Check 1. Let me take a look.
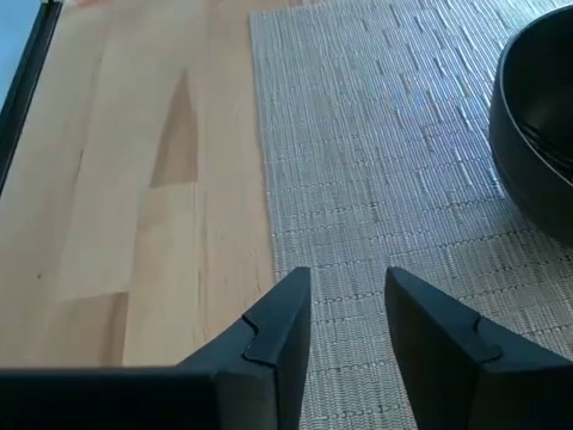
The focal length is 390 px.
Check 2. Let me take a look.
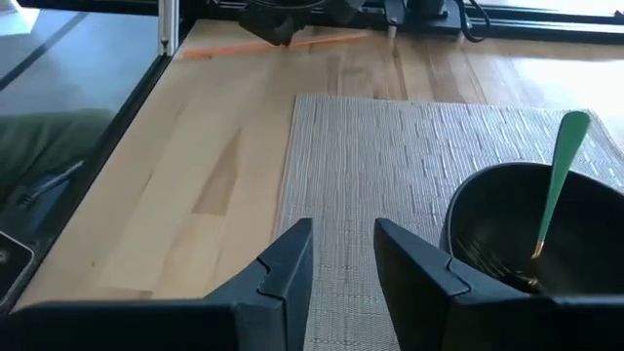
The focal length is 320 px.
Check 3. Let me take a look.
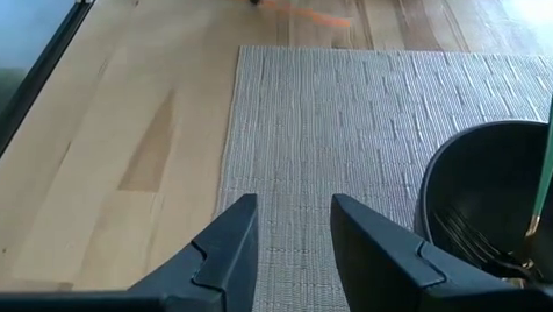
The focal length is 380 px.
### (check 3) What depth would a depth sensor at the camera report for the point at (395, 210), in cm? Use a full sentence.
The camera sees the point at (395, 210) at a depth of 27.7cm.

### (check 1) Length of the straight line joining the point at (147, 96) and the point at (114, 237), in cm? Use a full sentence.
From the point at (147, 96) to the point at (114, 237) it is 12.4cm.

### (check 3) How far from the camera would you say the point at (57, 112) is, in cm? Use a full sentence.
The distance from the camera to the point at (57, 112) is 32.4cm.

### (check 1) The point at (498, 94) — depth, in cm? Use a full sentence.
Relative to the camera, the point at (498, 94) sits at a depth of 16.9cm.

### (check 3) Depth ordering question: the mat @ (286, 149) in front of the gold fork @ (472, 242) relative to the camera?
No.

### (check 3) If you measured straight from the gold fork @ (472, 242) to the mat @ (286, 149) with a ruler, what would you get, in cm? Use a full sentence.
The distance from the gold fork @ (472, 242) to the mat @ (286, 149) is 14.5cm.

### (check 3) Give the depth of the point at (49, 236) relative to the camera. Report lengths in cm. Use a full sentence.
The distance between the lens and the point at (49, 236) is 25.4cm.

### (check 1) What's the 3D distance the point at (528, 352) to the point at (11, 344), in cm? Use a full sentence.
The point at (528, 352) and the point at (11, 344) are 24.9cm apart.

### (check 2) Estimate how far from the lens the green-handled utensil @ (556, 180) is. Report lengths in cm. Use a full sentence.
The green-handled utensil @ (556, 180) sits 22.2cm from the camera.

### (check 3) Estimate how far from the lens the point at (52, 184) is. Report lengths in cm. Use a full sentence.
Measured from the camera, the point at (52, 184) is 27.9cm away.

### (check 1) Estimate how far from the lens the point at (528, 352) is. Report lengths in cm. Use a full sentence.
The point at (528, 352) is at a depth of 5.8cm.

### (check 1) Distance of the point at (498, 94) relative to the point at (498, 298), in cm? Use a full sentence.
In the real scene, the point at (498, 298) and the point at (498, 94) are separated by 10.2cm, point to point.

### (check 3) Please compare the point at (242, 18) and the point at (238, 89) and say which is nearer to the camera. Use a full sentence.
Between the point at (238, 89) and the point at (242, 18), the nearer to the camera turns out to be the point at (238, 89).

